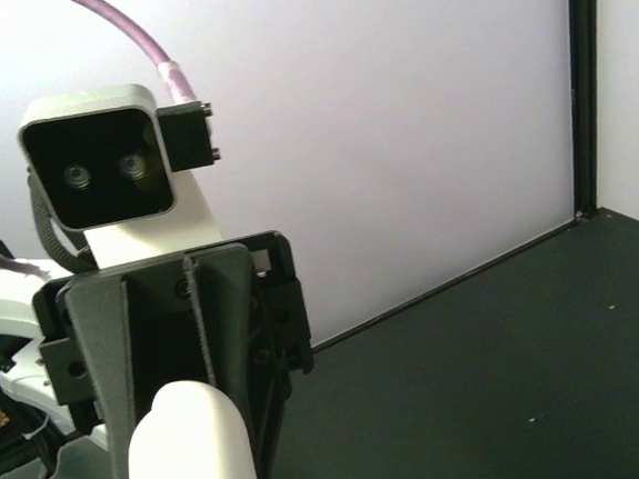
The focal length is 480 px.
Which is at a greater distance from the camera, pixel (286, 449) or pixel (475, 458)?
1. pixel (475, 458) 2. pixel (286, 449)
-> 2
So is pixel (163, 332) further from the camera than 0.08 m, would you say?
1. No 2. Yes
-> 2
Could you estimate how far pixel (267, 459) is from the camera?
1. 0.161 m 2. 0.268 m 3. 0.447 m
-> 1
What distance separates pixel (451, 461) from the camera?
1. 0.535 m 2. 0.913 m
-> 1
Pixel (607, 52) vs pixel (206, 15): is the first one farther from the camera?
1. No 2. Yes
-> 2
